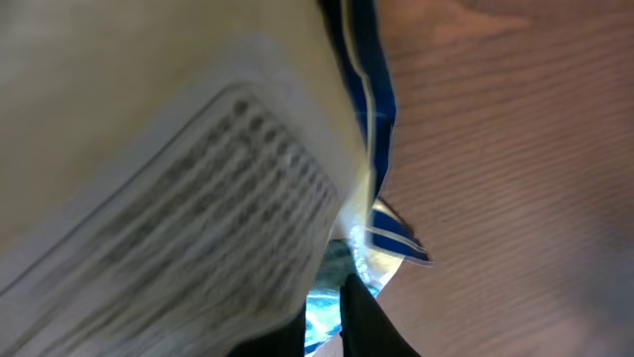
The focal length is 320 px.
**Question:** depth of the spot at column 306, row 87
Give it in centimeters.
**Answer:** Close to 9.3 centimeters.

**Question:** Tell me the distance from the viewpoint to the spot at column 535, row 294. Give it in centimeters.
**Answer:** I'd say 17.3 centimeters.

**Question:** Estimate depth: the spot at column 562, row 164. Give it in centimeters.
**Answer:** That's 14.6 centimeters.

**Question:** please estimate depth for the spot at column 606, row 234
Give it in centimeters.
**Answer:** Estimated at 18.0 centimeters.

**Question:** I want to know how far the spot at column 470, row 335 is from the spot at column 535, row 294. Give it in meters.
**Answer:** Estimated: 0.045 meters.

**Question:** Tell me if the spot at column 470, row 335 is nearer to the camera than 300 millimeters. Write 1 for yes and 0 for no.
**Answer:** 1

